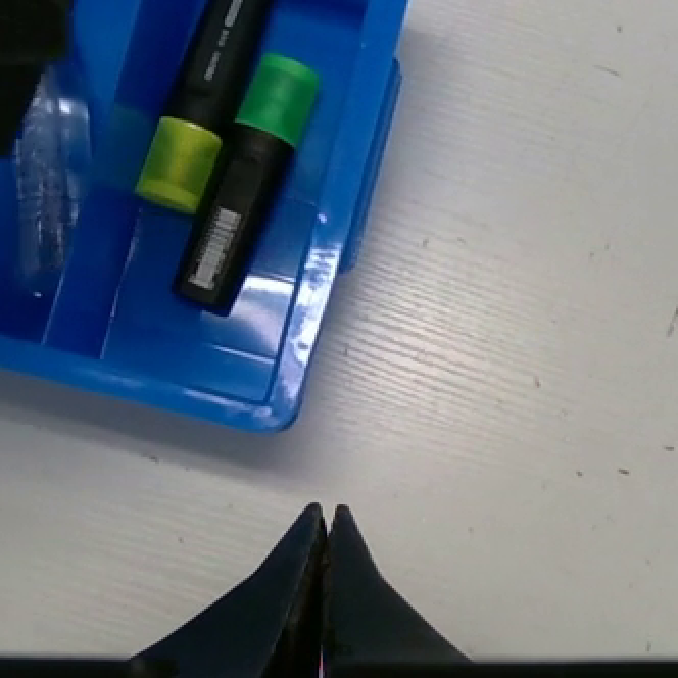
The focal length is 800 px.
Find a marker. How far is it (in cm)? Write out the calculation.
Position in the image: (262, 143)
Opposite edges: (198, 303), (294, 62)
Size in pixels = √((294 − 198)² + (303 − 62)²) = 259 px
True size ≈ 10.5 cm
Distance = focal length × true size / size in pixels = 800 × 10.5 / 259 = 32.4 cm
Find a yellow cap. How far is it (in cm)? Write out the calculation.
Position in the image: (184, 150)
Opposite edges: (165, 204), (193, 123)
Size in pixels = √((193 − 165)² + (204 − 123)²) = 86 px
True size ≈ 3.4 cm
Distance = focal length × true size / size in pixels = 800 × 3.4 / 86 = 31.6 cm
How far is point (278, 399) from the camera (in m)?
0.253
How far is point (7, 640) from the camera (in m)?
0.330
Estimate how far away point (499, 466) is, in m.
0.335
